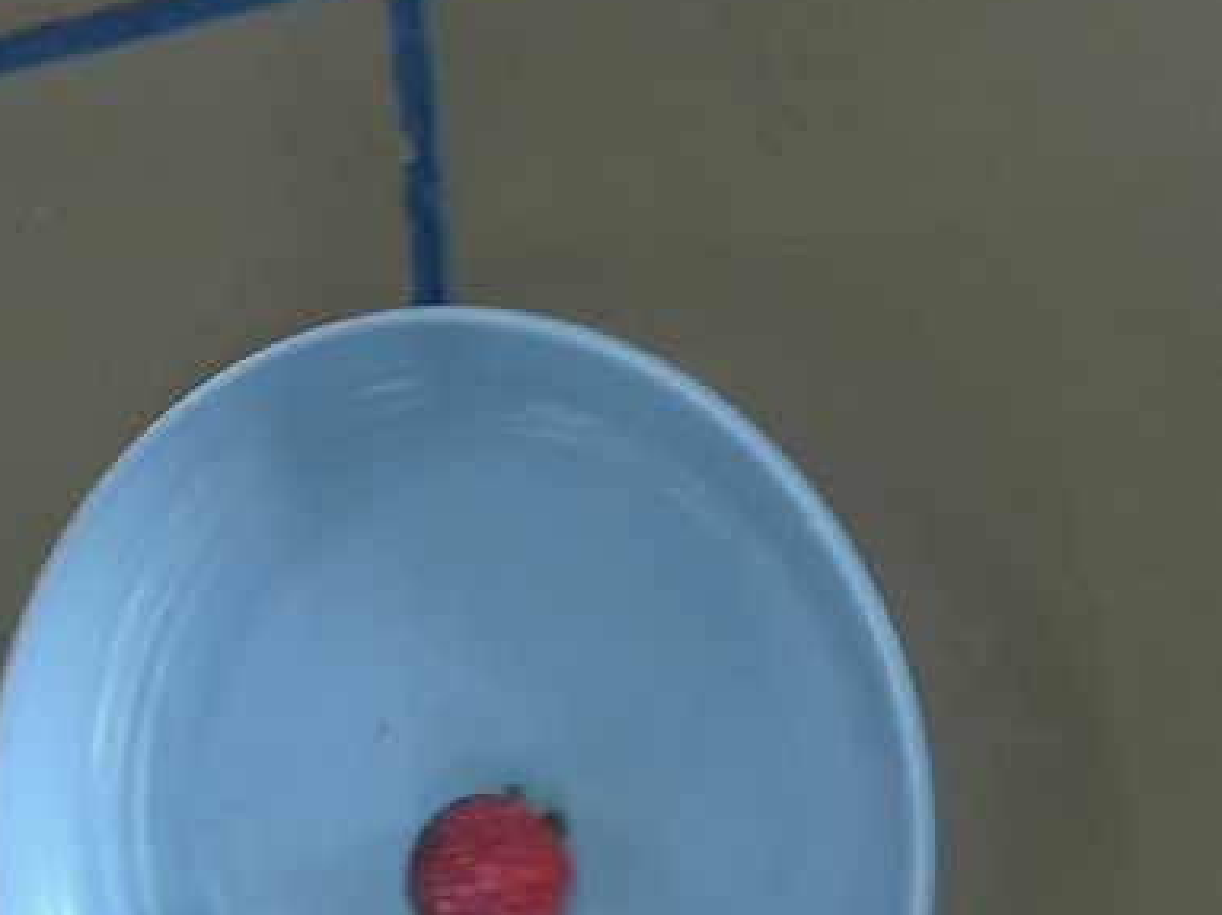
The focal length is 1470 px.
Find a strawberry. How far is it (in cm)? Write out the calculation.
Position in the image: (486, 881)
Edge pixels: (409, 876), (569, 876)
Size in the image = 569 − 409 = 160 px
Physical size ≈ 3.1 cm
Depth = focal length × physical size / size in the image = 1470 × 3.1 / 160 = 28.5 cm
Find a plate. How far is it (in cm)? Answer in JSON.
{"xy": [432, 556], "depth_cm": 30.8}
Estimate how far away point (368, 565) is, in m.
0.312
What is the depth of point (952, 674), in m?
0.283
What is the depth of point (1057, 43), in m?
0.288
